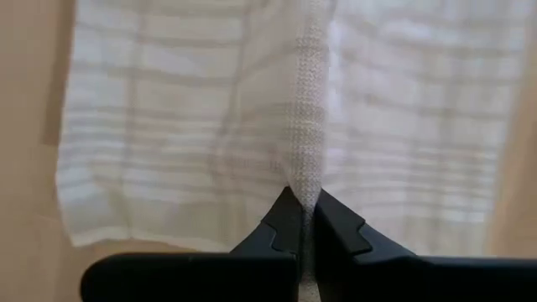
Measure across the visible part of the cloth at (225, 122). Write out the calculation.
Real size ≈ 29.7 cm
Edges: (63, 120), (507, 127)
Size in the image = √((507 − 63)² + (127 − 120)²) = 444 px
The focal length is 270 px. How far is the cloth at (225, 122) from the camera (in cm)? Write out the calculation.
Depth = focal length × real size / size in the image = 270 × 29.7 / 444 = 18.1 cm
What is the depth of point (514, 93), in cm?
19.1
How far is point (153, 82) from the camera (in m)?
0.165
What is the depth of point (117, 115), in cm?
16.5
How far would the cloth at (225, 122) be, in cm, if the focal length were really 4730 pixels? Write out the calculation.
Depth = focal length × real size / size in the image = 4730 × 29.7 / 444 = 316.4 cm
